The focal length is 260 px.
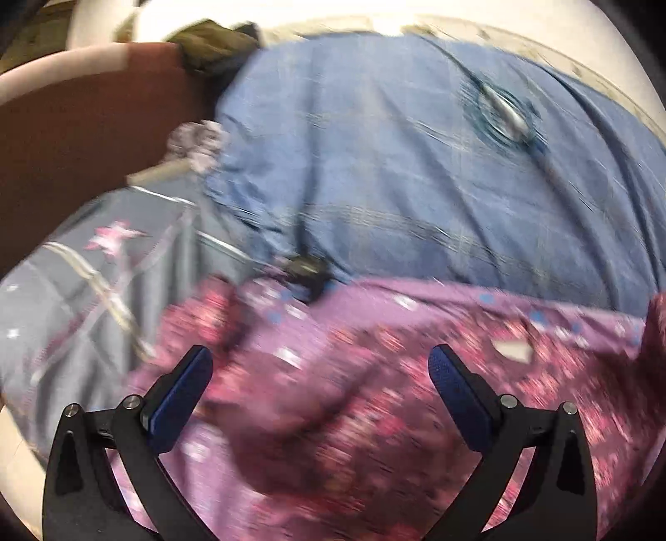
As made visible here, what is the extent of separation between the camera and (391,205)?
33.3 centimetres

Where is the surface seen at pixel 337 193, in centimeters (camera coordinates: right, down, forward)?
(2.6, -11.4, 36.0)

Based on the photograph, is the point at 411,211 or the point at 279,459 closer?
the point at 279,459

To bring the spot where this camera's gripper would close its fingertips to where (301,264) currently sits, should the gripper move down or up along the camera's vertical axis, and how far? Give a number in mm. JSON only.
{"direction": "up", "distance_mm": 45}

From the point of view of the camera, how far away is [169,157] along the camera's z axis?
481 millimetres

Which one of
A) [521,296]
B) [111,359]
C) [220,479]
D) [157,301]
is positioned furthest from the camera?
[521,296]

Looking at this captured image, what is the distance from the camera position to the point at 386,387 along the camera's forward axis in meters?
0.191

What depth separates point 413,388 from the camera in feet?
0.606

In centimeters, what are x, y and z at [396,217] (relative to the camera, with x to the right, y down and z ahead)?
(10.3, -7.4, 33.3)

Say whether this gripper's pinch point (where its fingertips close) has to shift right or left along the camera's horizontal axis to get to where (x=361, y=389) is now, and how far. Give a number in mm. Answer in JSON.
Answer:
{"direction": "right", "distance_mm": 35}

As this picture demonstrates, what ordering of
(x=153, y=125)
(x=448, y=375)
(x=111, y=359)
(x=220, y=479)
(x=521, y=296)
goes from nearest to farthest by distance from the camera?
(x=448, y=375)
(x=220, y=479)
(x=111, y=359)
(x=521, y=296)
(x=153, y=125)

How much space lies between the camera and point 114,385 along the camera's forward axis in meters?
0.172

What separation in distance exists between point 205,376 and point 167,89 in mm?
629

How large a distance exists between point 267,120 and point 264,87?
0.257 feet

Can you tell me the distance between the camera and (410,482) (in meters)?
0.127

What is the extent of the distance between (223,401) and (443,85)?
48.0cm

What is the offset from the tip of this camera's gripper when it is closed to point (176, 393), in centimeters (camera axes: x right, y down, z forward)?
(-5.1, 0.8, -5.7)

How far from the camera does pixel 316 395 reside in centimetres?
19.9

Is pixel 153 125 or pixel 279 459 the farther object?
pixel 153 125

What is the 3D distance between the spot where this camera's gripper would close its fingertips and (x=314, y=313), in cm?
19.6

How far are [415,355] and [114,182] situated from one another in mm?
598

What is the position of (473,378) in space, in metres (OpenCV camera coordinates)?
(0.056, 0.039, 0.076)

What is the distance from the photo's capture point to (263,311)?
0.302 meters

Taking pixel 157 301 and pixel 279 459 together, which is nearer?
pixel 279 459

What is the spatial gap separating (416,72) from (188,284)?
0.441 metres

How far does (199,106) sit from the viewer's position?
0.502 metres

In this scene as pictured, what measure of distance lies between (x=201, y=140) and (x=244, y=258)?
13.95 inches
